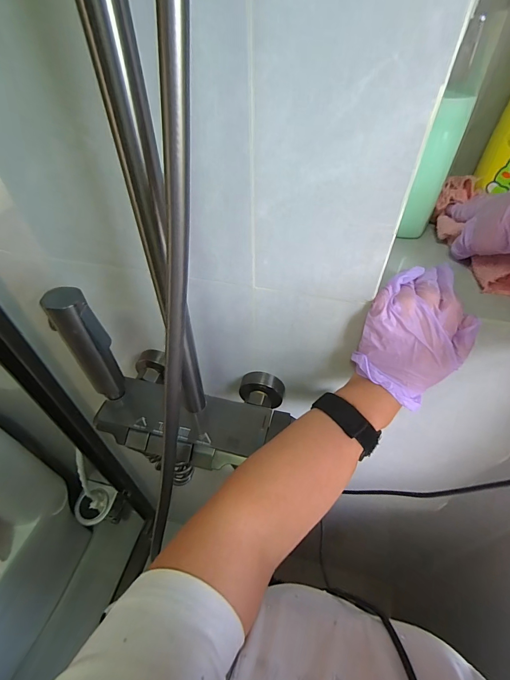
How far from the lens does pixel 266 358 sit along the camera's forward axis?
40.9 centimetres

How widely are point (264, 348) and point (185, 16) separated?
0.296 m

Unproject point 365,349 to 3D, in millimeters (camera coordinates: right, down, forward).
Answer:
(108, 9, 319)

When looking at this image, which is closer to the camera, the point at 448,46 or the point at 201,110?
the point at 448,46

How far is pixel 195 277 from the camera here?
32.5 cm

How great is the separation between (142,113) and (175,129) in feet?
0.126

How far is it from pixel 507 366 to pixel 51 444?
1060 mm

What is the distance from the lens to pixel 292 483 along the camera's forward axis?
10.46 inches

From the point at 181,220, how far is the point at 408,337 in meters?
0.216

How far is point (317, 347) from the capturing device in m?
0.367

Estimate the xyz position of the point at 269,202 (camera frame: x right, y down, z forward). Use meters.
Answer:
(0.012, -0.109, 0.260)

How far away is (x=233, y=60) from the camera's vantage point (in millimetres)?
202

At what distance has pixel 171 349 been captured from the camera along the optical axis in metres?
0.241

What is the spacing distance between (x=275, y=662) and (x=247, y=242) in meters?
0.309

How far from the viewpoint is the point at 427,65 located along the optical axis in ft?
0.597

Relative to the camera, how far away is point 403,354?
0.299 metres

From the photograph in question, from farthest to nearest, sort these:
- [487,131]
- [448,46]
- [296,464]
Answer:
[487,131] > [296,464] > [448,46]

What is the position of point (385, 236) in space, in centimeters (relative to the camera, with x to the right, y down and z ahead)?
(10.2, -8.1, 25.6)

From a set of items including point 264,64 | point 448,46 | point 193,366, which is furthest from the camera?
point 193,366

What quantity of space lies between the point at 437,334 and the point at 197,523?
9.88 inches

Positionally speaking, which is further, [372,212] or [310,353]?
[310,353]

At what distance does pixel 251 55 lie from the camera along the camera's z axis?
20.0 centimetres

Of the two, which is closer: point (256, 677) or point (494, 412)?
point (256, 677)
